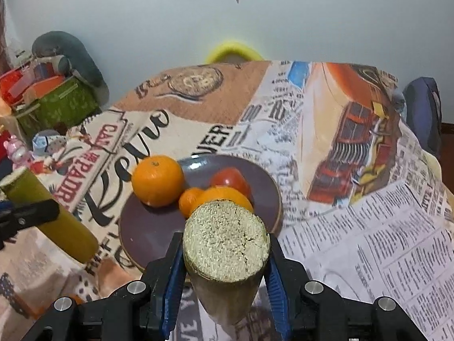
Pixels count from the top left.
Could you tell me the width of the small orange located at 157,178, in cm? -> 6.6 cm.
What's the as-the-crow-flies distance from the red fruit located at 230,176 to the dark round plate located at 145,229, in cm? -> 12.2 cm.
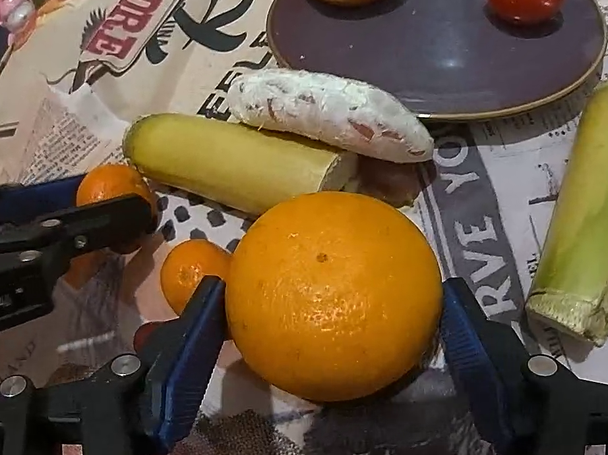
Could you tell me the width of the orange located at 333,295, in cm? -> 5.7 cm.
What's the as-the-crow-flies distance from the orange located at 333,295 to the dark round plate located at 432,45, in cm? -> 16.2 cm.
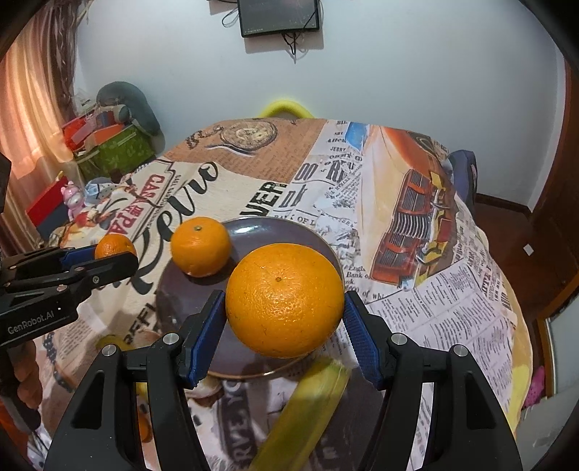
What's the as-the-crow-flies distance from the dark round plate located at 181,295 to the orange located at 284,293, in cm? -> 17.3 cm.
